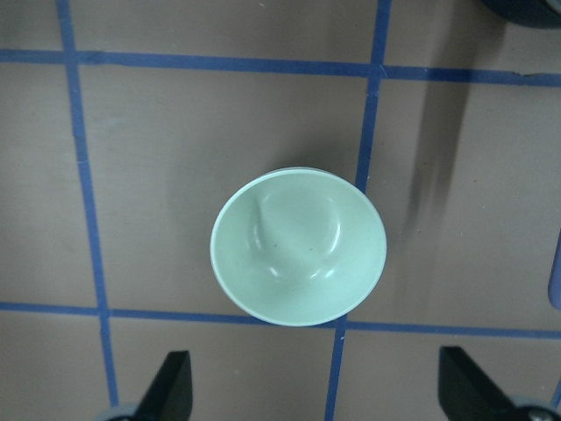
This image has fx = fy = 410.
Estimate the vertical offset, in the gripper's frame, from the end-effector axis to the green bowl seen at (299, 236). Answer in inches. 0.9 up
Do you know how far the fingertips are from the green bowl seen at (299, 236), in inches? 6.8
